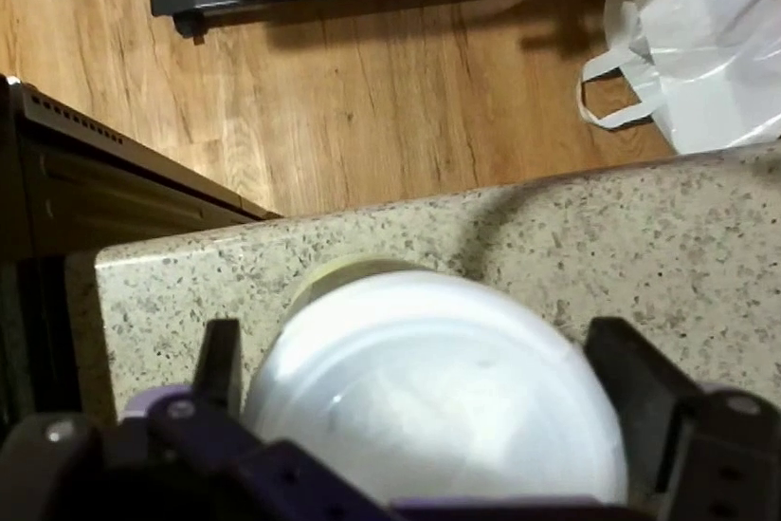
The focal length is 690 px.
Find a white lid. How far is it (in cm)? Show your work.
Pixel: (421, 381)
Opposite edges: (251, 386), (601, 387)
Apparent size = sqrt((601 - 251)**2 + (387 - 386)**2) = 350 px
True size ~ 7.2 cm
Depth = focal length * true size / apparent size = 690 * 7.2 / 350 = 14.2 cm
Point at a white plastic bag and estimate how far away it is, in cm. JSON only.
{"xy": [741, 27], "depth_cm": 94.5}
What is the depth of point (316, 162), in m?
1.213
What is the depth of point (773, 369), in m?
0.336
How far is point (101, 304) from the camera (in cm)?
37.8
